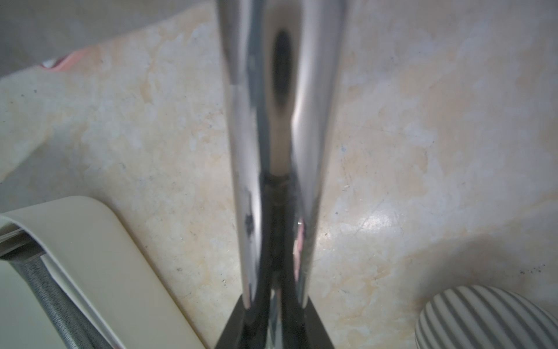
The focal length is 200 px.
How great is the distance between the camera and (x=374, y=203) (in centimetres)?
17.9

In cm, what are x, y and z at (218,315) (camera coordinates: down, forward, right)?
(17.5, 27.5, -8.0)

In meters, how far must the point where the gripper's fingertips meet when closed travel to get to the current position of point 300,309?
0.02

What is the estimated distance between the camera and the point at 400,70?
145mm

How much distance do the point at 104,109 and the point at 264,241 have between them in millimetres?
238

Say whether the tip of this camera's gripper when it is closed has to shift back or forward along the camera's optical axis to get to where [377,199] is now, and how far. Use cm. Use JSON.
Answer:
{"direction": "forward", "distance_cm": 8.2}

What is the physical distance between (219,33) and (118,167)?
186mm

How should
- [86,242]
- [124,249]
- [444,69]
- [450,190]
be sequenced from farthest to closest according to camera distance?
1. [124,249]
2. [86,242]
3. [450,190]
4. [444,69]

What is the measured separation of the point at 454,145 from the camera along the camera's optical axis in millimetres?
152

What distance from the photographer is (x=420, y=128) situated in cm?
15.4

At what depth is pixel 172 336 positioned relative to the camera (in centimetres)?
25.2

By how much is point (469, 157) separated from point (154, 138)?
28.9 centimetres

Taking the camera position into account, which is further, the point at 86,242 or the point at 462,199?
the point at 86,242

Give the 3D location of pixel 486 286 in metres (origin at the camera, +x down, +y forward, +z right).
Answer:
(0.086, 0.172, 0.187)

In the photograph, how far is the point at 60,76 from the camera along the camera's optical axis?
0.21 meters

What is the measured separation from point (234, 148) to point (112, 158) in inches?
6.33

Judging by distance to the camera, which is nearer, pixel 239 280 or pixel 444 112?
pixel 444 112

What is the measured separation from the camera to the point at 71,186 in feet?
0.86

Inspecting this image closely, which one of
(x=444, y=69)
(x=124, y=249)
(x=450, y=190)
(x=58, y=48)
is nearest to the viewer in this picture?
(x=444, y=69)

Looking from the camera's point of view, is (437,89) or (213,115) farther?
(213,115)

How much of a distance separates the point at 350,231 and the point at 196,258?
19.0cm

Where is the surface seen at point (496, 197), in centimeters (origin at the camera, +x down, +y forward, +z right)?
(1.1, 15.7, 17.7)

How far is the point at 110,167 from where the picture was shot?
0.24 m

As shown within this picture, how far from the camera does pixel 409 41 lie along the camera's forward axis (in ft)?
0.46

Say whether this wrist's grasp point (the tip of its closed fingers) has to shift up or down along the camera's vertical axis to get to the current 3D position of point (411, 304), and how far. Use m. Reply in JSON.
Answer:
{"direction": "down", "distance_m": 0.068}

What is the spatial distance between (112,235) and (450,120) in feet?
1.17

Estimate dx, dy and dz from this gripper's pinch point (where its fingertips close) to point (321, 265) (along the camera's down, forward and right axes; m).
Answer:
(0.034, 0.117, 0.049)
